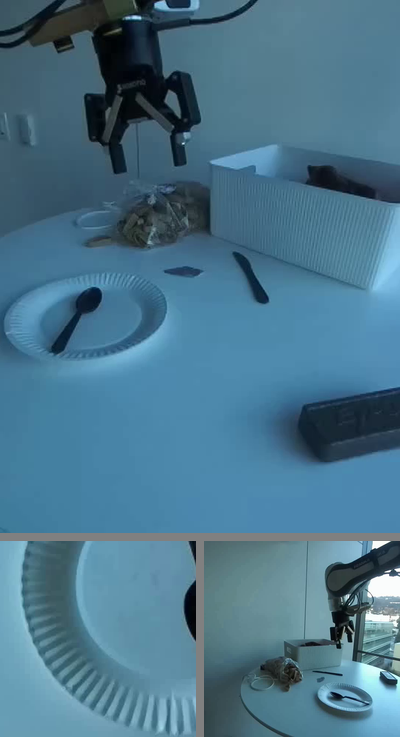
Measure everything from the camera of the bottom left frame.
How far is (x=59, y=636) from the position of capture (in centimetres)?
36.1

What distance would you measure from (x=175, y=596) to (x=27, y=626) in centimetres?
10.5

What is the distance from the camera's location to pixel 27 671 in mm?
373

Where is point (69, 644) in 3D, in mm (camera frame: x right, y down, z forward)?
(-21, 4, 363)

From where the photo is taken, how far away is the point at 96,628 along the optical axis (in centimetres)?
36.7

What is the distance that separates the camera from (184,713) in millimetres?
365

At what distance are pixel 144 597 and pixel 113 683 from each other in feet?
0.214

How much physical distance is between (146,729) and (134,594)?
0.098 m

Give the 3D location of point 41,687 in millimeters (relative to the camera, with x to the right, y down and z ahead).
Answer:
(-44, 38, 375)

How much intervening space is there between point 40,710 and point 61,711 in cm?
1.7

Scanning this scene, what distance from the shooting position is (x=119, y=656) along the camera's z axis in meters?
0.370

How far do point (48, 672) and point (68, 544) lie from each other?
93 mm

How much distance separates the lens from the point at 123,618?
366 millimetres

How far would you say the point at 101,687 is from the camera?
1.194ft

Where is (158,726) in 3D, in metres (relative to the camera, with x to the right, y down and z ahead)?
(0.042, 0.064, 0.361)

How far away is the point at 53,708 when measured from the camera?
1.235 ft

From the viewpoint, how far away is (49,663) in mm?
356
